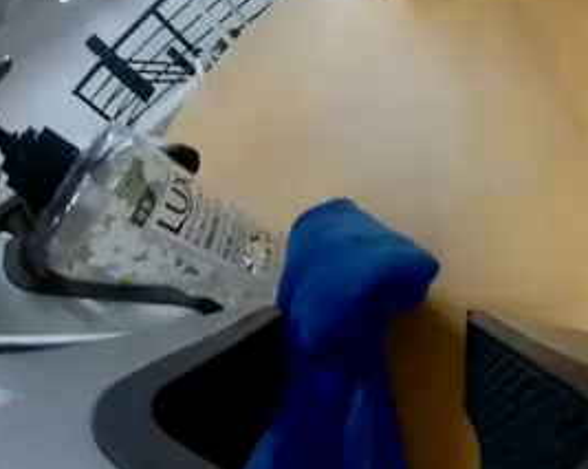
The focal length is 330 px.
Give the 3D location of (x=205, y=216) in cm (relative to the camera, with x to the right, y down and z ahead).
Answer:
(-4.1, -0.8, 16.0)

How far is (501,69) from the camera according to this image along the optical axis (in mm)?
136

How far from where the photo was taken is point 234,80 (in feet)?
1.315

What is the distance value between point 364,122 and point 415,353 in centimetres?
13.5

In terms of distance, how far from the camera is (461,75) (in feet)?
0.505

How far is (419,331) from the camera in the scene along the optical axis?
11.9 centimetres

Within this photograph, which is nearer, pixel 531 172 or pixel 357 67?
pixel 531 172

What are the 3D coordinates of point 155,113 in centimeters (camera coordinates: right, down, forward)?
(-158.8, -127.0, 354.0)

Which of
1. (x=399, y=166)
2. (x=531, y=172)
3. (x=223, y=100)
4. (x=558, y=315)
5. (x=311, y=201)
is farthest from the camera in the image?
(x=223, y=100)

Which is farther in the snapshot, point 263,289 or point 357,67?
point 357,67

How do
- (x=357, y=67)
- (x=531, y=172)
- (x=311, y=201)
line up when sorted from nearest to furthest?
1. (x=531, y=172)
2. (x=311, y=201)
3. (x=357, y=67)

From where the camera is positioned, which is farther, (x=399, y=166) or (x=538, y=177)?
(x=399, y=166)

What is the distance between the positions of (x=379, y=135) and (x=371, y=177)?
2.9 cm

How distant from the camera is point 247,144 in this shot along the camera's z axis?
281 millimetres

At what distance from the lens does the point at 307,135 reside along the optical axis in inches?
8.91

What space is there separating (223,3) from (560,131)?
338.5cm

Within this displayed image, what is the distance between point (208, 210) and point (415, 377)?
113 mm

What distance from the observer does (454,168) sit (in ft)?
0.443

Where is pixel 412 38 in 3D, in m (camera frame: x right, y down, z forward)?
(0.081, -0.138, 0.198)

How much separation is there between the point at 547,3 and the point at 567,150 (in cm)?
11.6

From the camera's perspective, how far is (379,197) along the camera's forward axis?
0.521ft

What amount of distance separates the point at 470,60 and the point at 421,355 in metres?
0.158

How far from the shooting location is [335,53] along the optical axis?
0.259m
